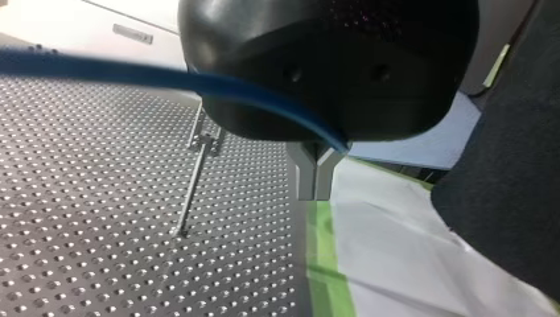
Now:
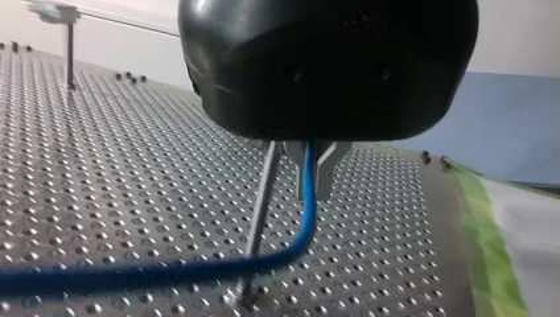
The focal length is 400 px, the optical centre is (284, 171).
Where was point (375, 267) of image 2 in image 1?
[255, 213]
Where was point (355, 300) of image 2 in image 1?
[243, 231]
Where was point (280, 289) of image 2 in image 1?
[201, 227]
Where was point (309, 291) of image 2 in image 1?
[217, 227]
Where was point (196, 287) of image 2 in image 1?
[153, 226]
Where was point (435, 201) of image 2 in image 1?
[295, 170]
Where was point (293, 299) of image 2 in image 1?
[209, 231]
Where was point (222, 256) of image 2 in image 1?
[163, 209]
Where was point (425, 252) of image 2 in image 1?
[285, 204]
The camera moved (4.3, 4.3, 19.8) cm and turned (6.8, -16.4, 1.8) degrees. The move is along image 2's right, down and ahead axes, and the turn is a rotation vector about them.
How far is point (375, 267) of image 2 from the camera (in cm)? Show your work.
In image 1: (255, 213)
Lens distortion: small
Corrected for the turn = (255, 213) rotated by (-6.8, 16.4, -1.8) degrees = (374, 263)
Disparity in y = 263 - 267 = -4 px, too small to triangulate
Estimated depth ≈ 31.8 cm
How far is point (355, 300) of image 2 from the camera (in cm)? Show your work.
In image 1: (243, 231)
Lens distortion: small
Corrected for the turn = (243, 231) rotated by (-6.8, 16.4, -1.8) degrees = (362, 282)
Disparity in y = 282 - 300 = -18 px
Pixels from centre = 282 - 171 = 111 px
Depth = (focal length × move down - pixels from centre × move ahead) / disparity = (400 × 4.3 - 111 × 19.8) / (-18) = (1720 - 2197.8) / (-18) = -477.8 / (-18) = 26.5 cm
